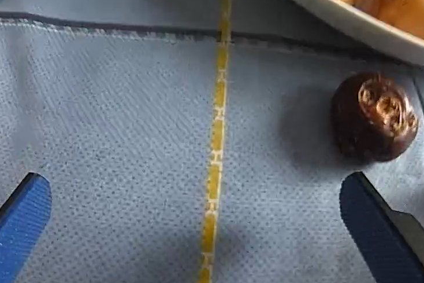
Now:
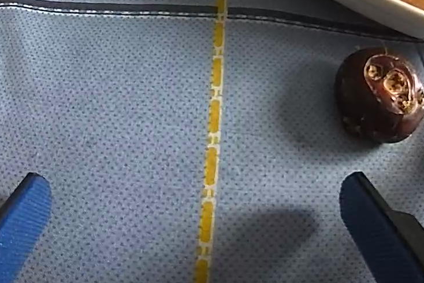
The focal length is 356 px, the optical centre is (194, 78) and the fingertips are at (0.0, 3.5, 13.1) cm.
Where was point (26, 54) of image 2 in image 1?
[37, 69]
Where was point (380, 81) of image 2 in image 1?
[373, 105]
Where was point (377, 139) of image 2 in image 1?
[369, 159]
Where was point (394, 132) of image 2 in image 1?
[386, 152]
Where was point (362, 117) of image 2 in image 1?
[356, 138]
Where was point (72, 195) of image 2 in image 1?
[81, 205]
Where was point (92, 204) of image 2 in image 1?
[100, 213]
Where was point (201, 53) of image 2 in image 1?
[206, 75]
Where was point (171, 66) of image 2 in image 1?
[177, 86]
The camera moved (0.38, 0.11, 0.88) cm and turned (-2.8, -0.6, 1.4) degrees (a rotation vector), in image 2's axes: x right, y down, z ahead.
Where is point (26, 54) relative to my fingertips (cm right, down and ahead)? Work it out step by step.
In image 1: (37, 69)
Lens distortion: too large to triangulate
Depth by eye: about 15.5 cm
Right of the camera: about -8.0 cm
Down from the camera: about -1.1 cm
Offset = (right, down, depth) - fingertips = (-8.0, -1.1, 15.5) - (0.0, 3.5, 13.1) = (-8.0, -4.6, 2.4) cm
Between the fingers? no
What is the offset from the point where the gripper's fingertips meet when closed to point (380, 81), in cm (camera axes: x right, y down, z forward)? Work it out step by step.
In image 1: (373, 105)
Lens distortion: too large to triangulate
Depth by eye: about 12.2 cm
Right of the camera: about 7.0 cm
Down from the camera: about 0.1 cm
Offset = (right, down, depth) - fingertips = (7.0, 0.1, 12.2) - (0.0, 3.5, 13.1) = (7.0, -3.4, -0.9) cm
Between the fingers? no
